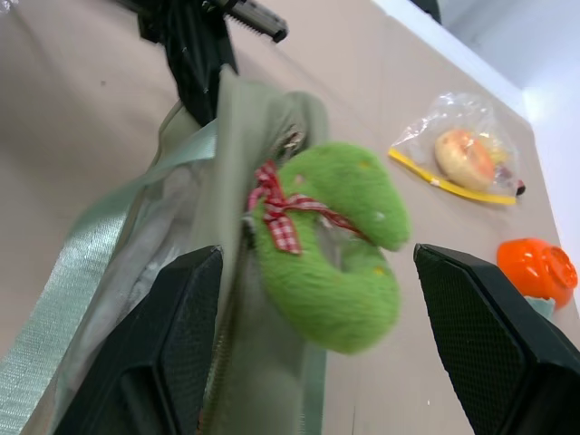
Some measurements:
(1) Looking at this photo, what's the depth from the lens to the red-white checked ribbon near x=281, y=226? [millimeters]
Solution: About 111 millimeters.
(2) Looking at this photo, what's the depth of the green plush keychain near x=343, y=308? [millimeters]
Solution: About 97 millimeters.
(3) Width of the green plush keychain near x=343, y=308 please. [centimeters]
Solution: About 4.6 centimeters.
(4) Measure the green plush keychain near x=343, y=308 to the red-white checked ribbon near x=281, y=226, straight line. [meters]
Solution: About 0.031 meters.
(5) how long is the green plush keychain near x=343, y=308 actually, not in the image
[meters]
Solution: About 0.065 meters.
